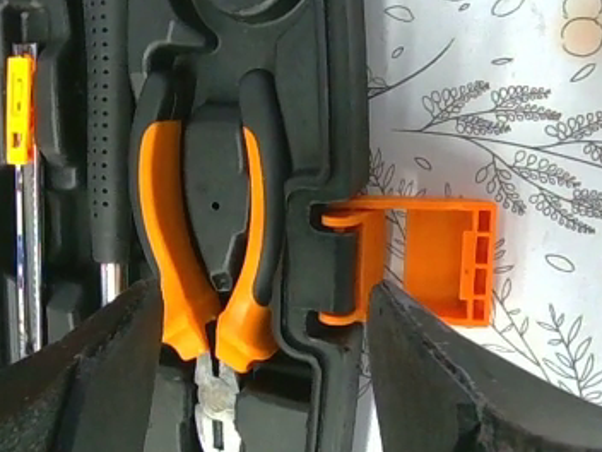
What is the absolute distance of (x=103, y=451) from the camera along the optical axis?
0.098m

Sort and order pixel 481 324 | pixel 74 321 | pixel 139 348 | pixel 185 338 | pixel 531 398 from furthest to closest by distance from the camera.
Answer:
pixel 74 321 → pixel 185 338 → pixel 481 324 → pixel 139 348 → pixel 531 398

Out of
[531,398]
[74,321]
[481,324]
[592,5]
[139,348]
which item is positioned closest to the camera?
[531,398]

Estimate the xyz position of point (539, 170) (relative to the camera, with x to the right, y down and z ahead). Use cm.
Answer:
(6.6, -1.5, 18.8)

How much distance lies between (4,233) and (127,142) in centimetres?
6.6

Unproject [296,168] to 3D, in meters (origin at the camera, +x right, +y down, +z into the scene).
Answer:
(-0.001, -0.016, 0.187)

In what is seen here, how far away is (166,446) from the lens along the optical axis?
22.8 centimetres

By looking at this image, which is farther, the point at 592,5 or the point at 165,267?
the point at 165,267

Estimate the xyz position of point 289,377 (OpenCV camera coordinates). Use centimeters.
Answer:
(-0.4, 4.7, 20.9)

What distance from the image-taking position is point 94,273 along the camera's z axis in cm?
24.7

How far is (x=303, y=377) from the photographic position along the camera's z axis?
0.208m

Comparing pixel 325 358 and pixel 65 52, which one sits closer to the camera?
pixel 325 358

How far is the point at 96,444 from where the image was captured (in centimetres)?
9.3

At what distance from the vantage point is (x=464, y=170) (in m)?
0.197

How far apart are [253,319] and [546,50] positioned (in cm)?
11.2

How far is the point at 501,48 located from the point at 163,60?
10.6 centimetres

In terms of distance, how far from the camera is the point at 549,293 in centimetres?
19.2

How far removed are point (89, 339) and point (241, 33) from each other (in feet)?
0.429

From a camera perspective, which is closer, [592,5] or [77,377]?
[77,377]

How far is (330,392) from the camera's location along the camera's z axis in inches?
7.70

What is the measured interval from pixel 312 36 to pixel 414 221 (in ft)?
0.205

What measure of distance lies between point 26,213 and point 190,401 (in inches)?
3.63

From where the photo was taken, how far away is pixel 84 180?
24.1 cm
